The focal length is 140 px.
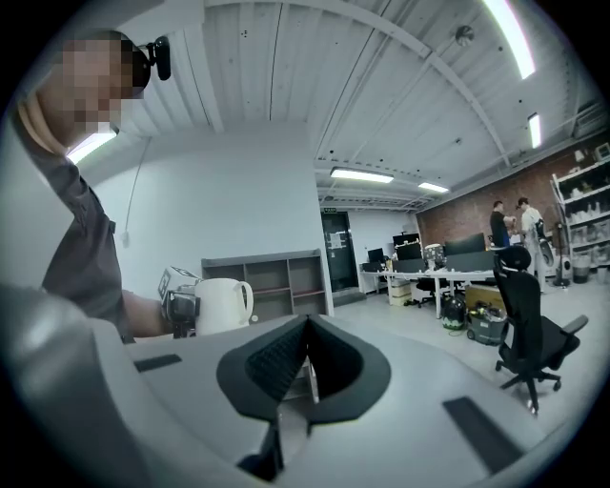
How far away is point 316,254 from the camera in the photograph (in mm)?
1081

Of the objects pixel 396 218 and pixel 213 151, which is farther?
pixel 396 218

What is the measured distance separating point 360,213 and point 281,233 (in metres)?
4.020

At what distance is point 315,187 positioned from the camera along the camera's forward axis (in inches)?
51.69

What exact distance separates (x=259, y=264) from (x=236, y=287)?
0.894 m

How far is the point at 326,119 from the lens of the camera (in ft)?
4.750

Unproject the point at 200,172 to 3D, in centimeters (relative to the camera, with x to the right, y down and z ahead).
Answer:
(-99.9, -67.0, 108.3)

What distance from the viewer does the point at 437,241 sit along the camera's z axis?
151.95 inches

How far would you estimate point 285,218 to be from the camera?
119.8 centimetres

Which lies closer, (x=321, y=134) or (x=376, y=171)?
(x=321, y=134)

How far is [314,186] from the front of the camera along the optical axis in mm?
1314

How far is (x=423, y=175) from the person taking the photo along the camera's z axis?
278.1 centimetres

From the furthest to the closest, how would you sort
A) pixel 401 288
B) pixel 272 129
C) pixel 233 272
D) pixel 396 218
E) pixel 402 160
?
pixel 396 218
pixel 401 288
pixel 402 160
pixel 272 129
pixel 233 272

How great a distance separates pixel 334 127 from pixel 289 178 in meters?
1.098

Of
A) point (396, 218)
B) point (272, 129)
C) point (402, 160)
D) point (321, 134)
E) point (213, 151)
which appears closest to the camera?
point (213, 151)

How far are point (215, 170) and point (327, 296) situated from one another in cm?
148.6

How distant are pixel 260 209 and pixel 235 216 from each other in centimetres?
21.5

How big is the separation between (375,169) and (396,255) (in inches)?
72.07

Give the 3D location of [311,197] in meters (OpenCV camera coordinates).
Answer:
(0.034, -0.421, 1.286)

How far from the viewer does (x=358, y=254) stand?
4.285 meters

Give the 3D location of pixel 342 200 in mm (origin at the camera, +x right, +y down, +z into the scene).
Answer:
(1026, -1258, 4049)

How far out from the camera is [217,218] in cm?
106.6

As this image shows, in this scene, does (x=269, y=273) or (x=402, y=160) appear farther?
(x=402, y=160)
